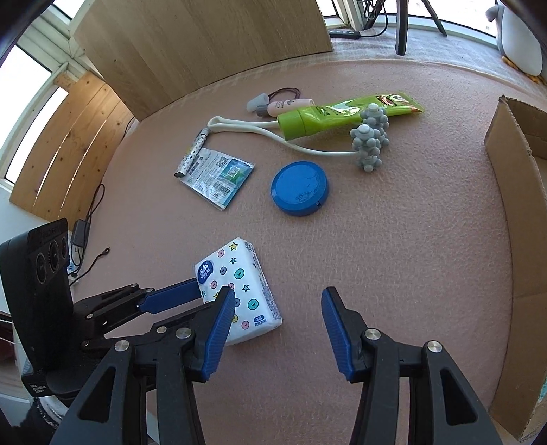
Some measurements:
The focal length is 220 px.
Please verify whether the lens is less than 3 in from the surface at (327, 258).
=> No.
Please verify whether the lens is less than 6 in from the surface at (198, 260).
=> No.
Please verify whether the lens is less than 10 in from the surface at (292, 360).
=> Yes.
Please verify whether the lens is less than 3.2 in from the surface at (331, 358).
=> No.
